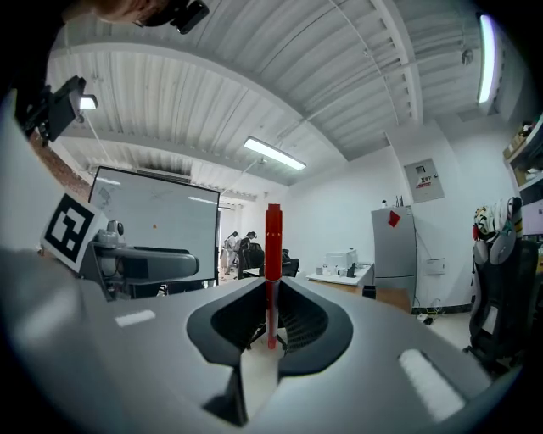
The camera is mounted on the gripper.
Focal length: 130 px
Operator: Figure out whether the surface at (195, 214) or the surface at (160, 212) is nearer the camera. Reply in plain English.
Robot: Out of the surface at (160, 212) and the surface at (195, 214), closest to the camera is the surface at (160, 212).
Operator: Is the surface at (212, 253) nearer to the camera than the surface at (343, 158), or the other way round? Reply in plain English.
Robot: Measured from the camera, the closer of the surface at (343, 158) and the surface at (212, 253) is the surface at (212, 253).
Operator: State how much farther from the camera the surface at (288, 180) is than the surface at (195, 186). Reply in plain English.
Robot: The depth offset of the surface at (288, 180) relative to the surface at (195, 186) is 240.0 centimetres.
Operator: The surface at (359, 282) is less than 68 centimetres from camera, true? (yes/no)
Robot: no
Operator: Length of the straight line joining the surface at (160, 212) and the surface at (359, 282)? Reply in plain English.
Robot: Measured in 3D, the distance from the surface at (160, 212) to the surface at (359, 282) is 191.0 centimetres.
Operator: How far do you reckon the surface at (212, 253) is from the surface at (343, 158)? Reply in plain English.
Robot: The segment joining the surface at (212, 253) and the surface at (343, 158) has a length of 259.8 centimetres.
